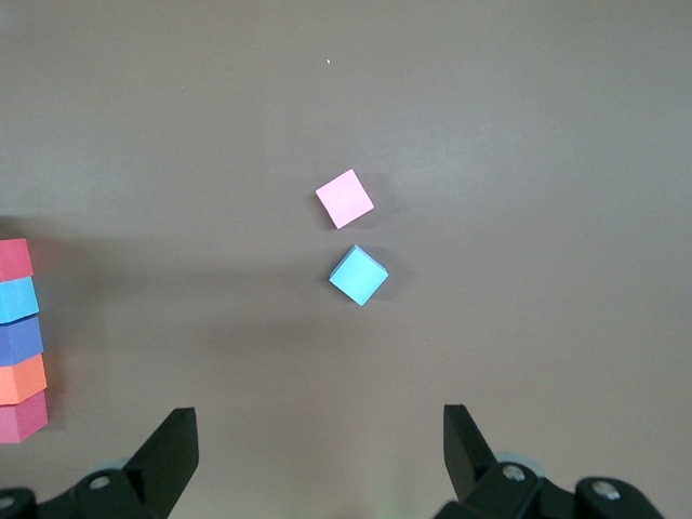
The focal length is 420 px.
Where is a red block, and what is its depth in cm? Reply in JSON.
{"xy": [15, 262], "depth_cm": 63.1}
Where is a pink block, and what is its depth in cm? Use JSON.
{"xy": [344, 199], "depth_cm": 57.8}
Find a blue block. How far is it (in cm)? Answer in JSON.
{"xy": [359, 275], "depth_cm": 59.3}
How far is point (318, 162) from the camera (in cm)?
62.9
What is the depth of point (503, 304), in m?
0.652
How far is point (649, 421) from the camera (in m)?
0.672
